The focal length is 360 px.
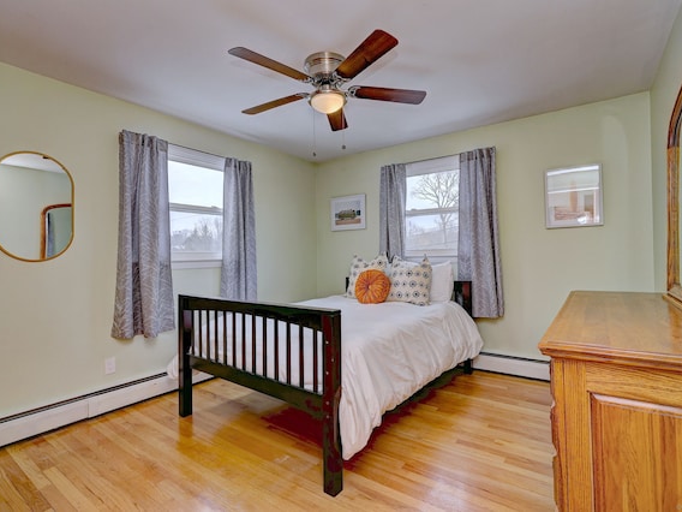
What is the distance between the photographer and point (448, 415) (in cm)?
252

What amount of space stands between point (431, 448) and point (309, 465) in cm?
72

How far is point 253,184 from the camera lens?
3.92 m

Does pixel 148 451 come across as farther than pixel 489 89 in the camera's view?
No

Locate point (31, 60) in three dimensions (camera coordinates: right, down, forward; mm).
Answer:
(-1915, -1212, 2299)

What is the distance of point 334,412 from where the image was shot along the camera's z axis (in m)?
1.76

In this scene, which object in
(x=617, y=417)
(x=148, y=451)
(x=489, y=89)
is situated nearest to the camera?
(x=617, y=417)

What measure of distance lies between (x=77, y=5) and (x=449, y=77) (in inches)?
84.8

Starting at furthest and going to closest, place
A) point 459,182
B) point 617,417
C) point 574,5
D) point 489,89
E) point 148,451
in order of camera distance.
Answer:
point 459,182, point 489,89, point 148,451, point 574,5, point 617,417

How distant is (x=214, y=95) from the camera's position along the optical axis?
9.01ft

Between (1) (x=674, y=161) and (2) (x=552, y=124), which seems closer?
(1) (x=674, y=161)

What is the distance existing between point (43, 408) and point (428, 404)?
8.69 feet

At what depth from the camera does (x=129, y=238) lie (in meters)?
2.81

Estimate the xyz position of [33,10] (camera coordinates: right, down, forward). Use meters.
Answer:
(-1.52, -1.21, 1.83)

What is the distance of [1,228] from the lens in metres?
2.32

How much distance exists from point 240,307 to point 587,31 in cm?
256

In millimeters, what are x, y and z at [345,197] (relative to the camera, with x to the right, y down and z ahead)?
(58, -725, 4439)

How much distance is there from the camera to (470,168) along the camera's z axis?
3.42m

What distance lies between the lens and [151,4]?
1780mm

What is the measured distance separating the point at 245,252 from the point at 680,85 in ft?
11.1

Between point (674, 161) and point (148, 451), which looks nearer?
point (674, 161)

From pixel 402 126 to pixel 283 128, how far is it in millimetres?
1141

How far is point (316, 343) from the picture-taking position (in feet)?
5.98
